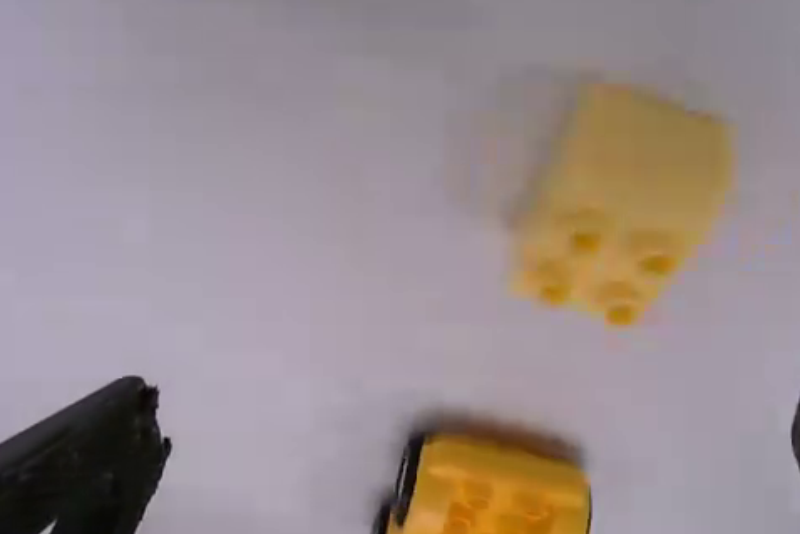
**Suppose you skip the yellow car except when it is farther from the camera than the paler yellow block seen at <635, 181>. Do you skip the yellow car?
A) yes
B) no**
B)

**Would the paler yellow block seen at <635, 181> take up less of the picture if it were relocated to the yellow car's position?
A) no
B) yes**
B)

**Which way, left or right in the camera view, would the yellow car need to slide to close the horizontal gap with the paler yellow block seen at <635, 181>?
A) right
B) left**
A)

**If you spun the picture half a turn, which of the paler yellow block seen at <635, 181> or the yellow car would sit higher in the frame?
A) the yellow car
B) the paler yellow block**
A)

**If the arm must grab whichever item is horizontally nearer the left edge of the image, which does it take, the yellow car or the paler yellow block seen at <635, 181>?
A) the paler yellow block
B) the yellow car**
B)

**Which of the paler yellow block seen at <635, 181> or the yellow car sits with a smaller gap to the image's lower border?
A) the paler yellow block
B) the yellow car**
B)

